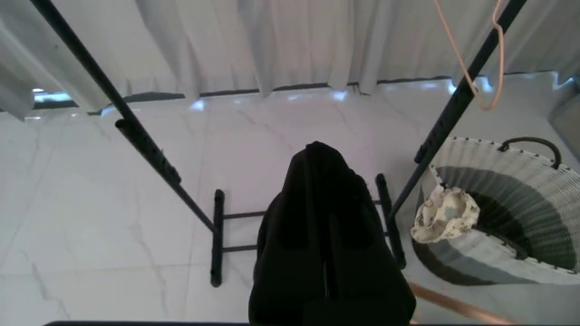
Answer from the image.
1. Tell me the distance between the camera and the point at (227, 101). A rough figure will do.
Roughly 1.6 m.
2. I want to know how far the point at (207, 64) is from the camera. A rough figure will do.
Roughly 1.5 m.
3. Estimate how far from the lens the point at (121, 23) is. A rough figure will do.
Roughly 1.2 m.
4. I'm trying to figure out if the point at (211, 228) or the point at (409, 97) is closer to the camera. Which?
The point at (211, 228).
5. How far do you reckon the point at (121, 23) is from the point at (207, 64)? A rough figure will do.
Roughly 0.4 m.
